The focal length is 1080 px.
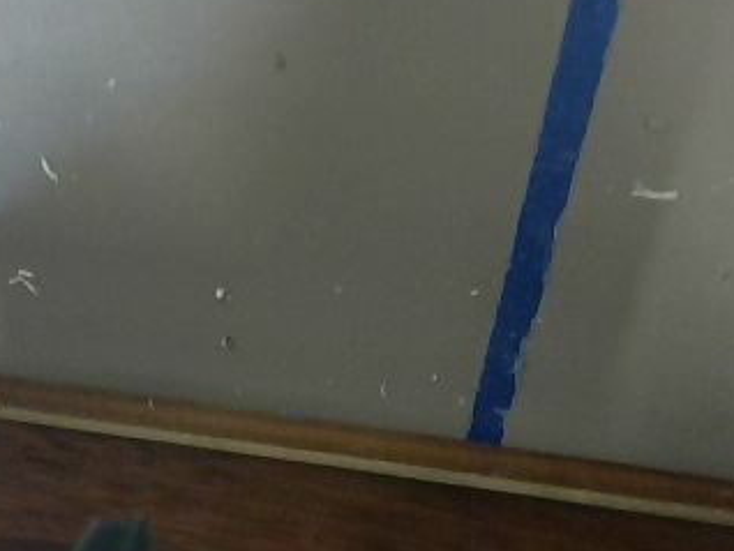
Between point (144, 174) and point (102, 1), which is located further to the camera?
point (144, 174)

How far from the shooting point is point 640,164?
9.08 inches

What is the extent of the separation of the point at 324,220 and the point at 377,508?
0.235ft

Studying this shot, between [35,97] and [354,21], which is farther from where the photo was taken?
[35,97]

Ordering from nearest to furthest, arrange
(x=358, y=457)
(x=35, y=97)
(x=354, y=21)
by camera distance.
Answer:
(x=354, y=21) < (x=35, y=97) < (x=358, y=457)

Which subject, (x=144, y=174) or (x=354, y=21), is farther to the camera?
(x=144, y=174)

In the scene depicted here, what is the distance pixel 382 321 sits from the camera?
264 millimetres

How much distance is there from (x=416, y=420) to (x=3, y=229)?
0.11 meters

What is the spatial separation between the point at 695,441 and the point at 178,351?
134mm

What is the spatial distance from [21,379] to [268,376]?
6.6 cm

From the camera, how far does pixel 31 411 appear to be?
0.28m

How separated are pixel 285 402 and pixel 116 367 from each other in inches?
1.77

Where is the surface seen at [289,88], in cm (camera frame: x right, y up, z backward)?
(-1.7, 4.0, -23.2)

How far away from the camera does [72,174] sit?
0.827 feet

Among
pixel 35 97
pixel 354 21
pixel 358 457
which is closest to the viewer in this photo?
pixel 354 21

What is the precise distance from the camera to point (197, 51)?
0.23 m

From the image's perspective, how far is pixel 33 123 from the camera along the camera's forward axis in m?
0.24

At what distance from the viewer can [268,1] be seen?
0.22 meters

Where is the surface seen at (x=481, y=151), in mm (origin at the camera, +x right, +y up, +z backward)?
(25, 27, -234)

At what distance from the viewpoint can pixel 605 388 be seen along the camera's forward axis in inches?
10.52

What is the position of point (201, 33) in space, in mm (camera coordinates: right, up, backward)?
(-35, 51, -227)

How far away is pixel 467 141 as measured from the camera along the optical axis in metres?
0.23

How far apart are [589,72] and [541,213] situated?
35 mm
